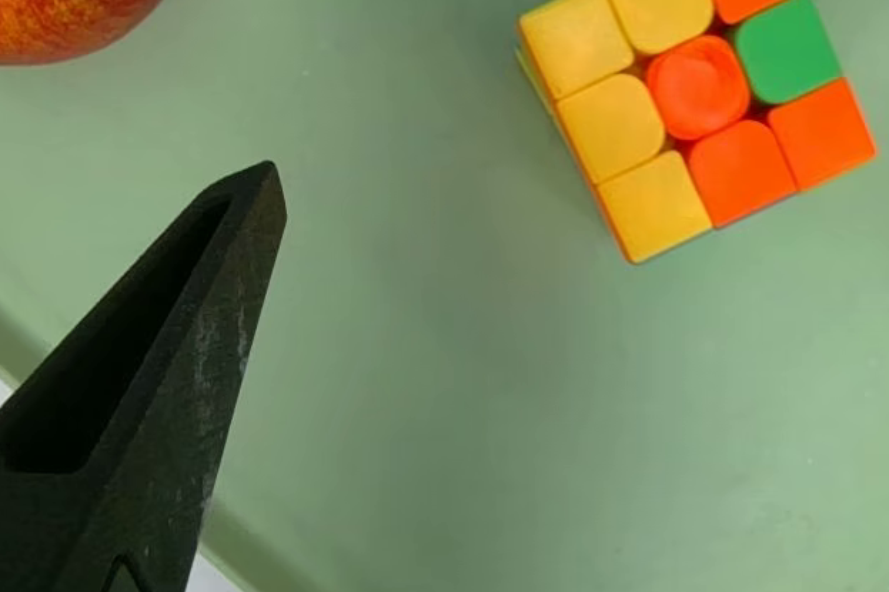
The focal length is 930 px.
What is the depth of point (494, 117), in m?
0.240
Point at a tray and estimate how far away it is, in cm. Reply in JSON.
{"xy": [618, 491], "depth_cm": 25.3}
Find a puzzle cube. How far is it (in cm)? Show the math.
Position in the image: (675, 56)
Endpoints: (568, 146), (823, 28)
Size in pixels = sqrt((823 - 568)^2 + (146 - 28)^2) = 281 px
Physical size ≈ 5.6 cm
Distance from the camera = focal length * physical size / size in pixels = 930 * 5.6 / 281 = 18.5 cm
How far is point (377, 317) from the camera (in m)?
0.245
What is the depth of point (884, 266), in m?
0.248
